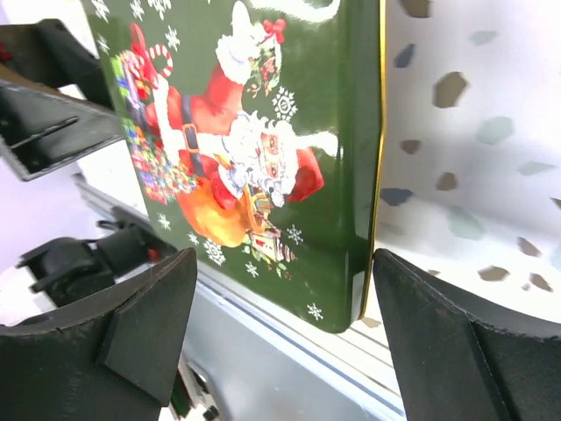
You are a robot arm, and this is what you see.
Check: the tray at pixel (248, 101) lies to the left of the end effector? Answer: yes
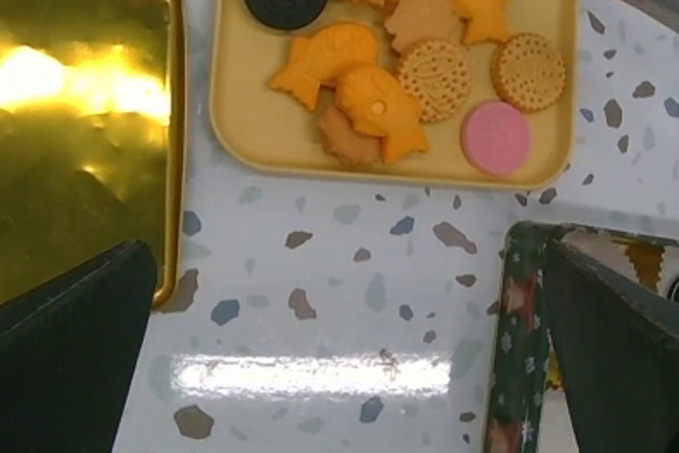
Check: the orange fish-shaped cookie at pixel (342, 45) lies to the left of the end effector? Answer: yes
